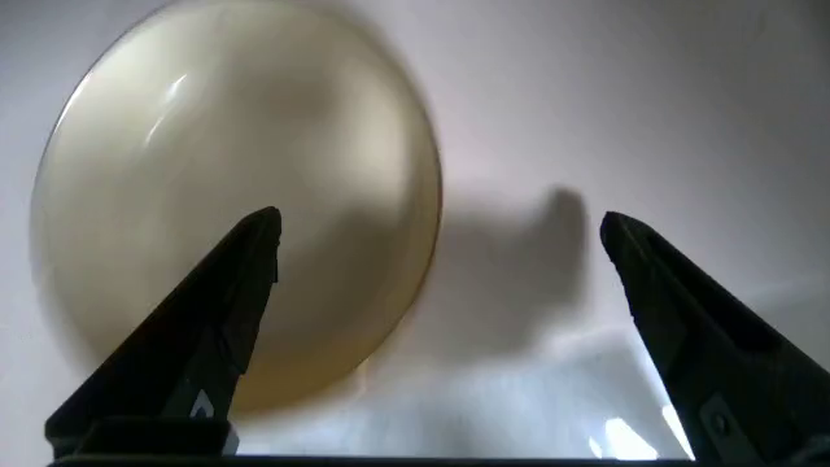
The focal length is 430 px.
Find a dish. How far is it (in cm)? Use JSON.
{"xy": [235, 206], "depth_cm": 16.2}
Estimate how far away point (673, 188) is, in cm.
13.1
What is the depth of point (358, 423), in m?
0.14
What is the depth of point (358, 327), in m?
0.15
